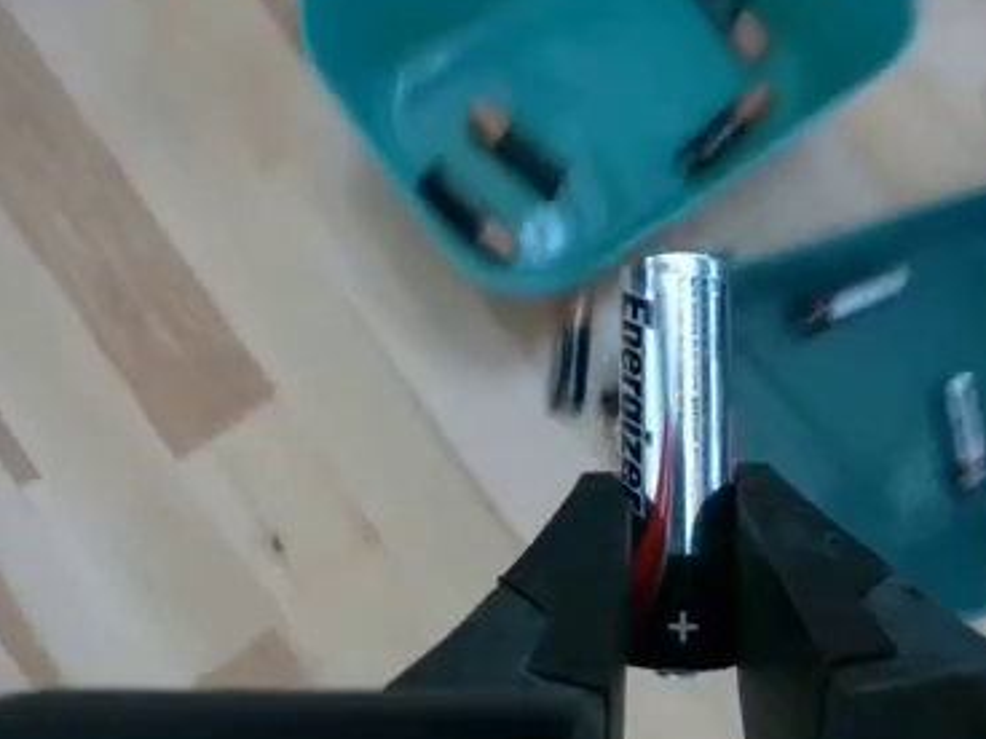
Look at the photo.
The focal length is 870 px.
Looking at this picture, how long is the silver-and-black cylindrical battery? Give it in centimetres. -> 4.7
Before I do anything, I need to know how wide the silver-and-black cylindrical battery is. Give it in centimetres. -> 1.3
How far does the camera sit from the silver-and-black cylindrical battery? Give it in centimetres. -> 9.8
